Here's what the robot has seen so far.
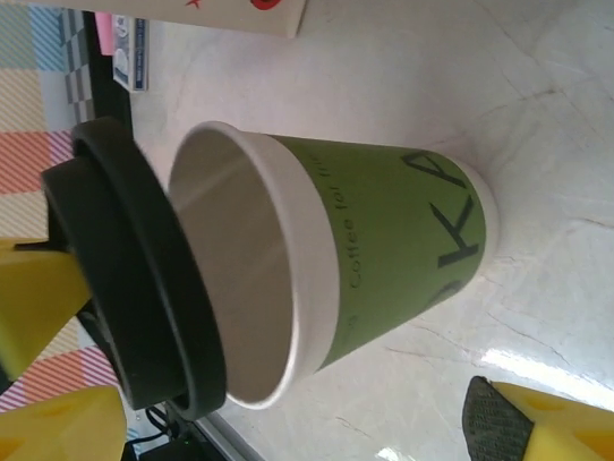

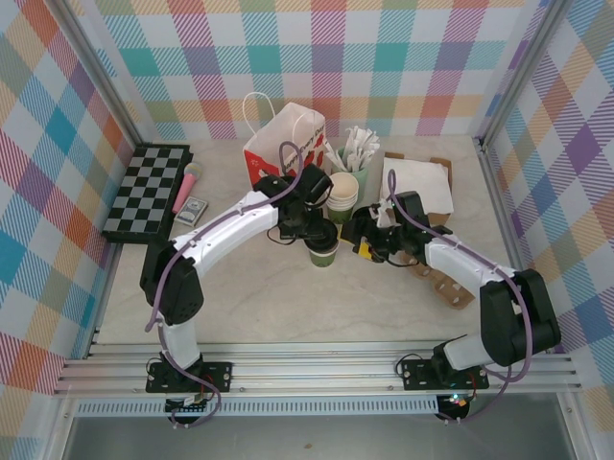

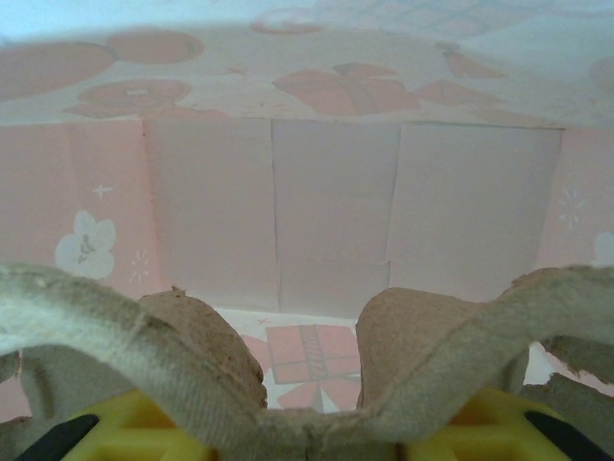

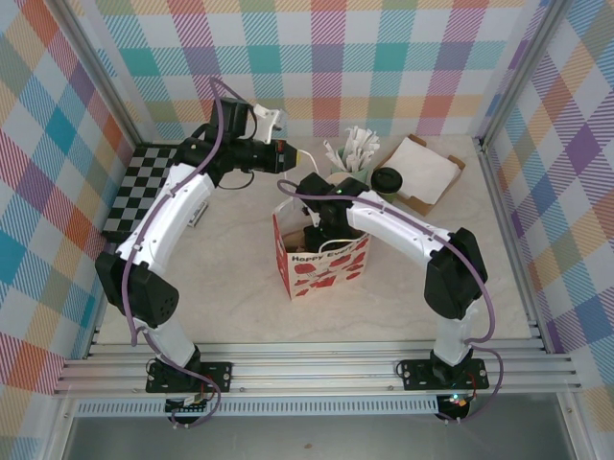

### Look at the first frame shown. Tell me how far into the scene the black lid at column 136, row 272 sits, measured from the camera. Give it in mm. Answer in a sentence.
The distance from the camera to the black lid at column 136, row 272 is 95 millimeters.

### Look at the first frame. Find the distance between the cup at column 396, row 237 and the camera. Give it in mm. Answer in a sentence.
The camera is separated from the cup at column 396, row 237 by 133 millimeters.

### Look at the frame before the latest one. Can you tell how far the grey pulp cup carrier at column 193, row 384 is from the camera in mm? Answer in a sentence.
The range from the camera to the grey pulp cup carrier at column 193, row 384 is 56 millimeters.

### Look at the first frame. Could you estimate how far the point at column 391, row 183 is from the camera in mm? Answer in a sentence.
The distance between the lens and the point at column 391, row 183 is 140 millimeters.

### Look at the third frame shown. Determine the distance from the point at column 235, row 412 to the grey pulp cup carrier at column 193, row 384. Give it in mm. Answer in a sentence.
The actual distance between the point at column 235, row 412 and the grey pulp cup carrier at column 193, row 384 is close to 8 millimeters.

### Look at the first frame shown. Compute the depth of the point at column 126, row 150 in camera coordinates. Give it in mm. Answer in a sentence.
The z-distance from the camera to the point at column 126, row 150 is 101 millimeters.

